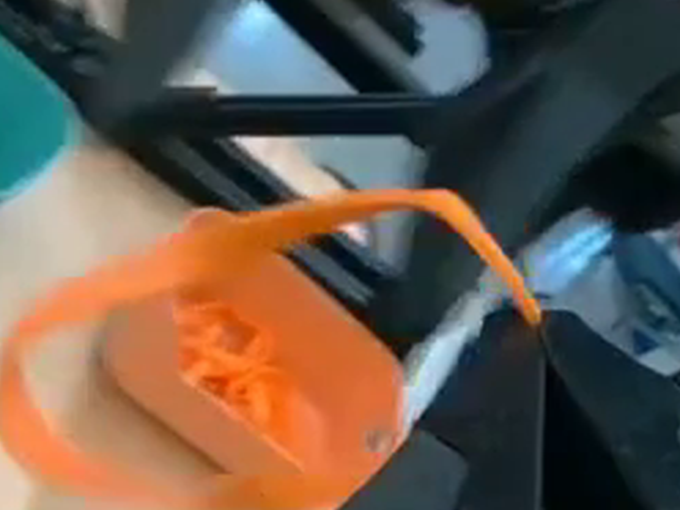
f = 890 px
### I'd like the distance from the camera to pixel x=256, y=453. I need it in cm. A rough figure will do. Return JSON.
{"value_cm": 43}

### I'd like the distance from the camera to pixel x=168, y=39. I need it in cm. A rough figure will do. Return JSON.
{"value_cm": 12}

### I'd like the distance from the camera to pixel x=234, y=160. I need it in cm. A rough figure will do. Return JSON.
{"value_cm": 61}

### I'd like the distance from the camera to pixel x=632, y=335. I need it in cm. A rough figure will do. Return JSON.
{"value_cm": 343}

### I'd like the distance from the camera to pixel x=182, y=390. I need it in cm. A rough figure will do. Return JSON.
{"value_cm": 42}

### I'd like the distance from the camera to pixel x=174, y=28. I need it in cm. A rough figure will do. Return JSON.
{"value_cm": 12}

